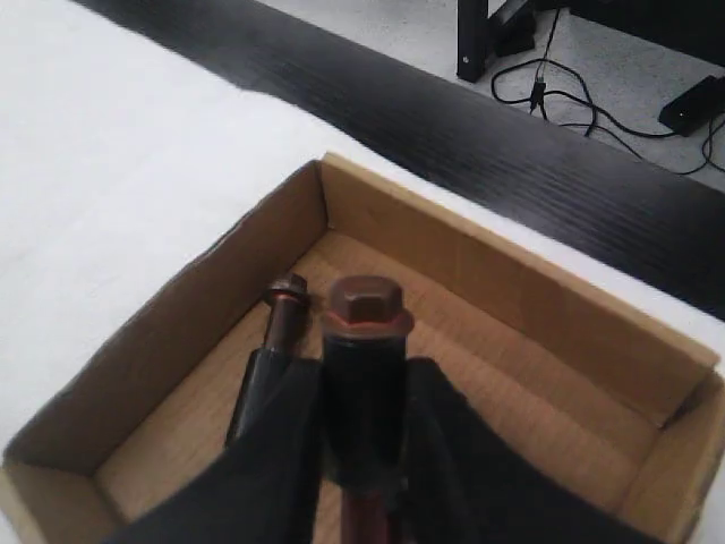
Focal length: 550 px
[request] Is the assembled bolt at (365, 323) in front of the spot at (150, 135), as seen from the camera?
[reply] Yes.
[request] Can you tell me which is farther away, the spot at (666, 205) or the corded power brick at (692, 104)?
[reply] corded power brick at (692, 104)
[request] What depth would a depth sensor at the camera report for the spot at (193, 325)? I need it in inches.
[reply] 7.7
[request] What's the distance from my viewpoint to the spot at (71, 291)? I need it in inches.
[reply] 9.5
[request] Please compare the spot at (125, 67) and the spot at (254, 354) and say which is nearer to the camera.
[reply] spot at (254, 354)
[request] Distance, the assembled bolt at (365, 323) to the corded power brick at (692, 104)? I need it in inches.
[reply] 52.3
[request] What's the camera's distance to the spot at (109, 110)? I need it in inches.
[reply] 12.0
